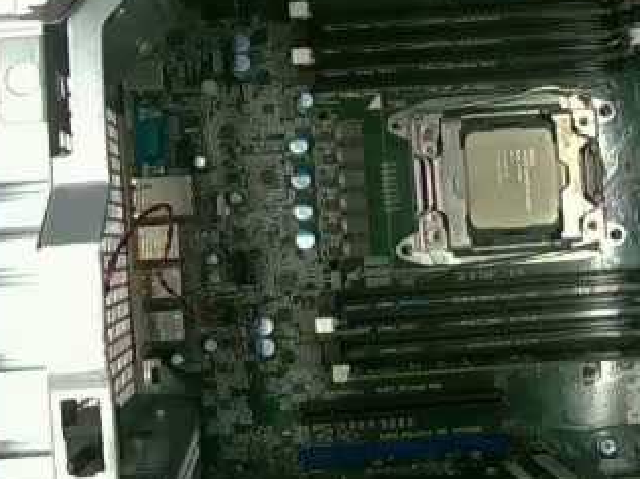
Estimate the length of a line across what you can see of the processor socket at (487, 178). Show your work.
Physical size: about 8.5 cm
Edge pixels: (413, 184), (603, 171)
Apparent size = sqrt((603 - 413)^2 + (184 - 171)^2) = 190 px
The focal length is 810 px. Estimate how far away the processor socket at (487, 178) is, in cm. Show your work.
Distance from the camera = focal length * physical size / apparent size = 810 * 8.5 / 190 = 36.2 cm
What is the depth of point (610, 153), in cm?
36.0
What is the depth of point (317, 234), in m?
0.356
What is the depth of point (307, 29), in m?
0.347
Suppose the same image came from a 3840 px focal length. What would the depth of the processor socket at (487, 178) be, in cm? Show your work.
Distance from the camera = focal length * physical size / apparent size = 3840 * 8.5 / 190 = 171.8 cm
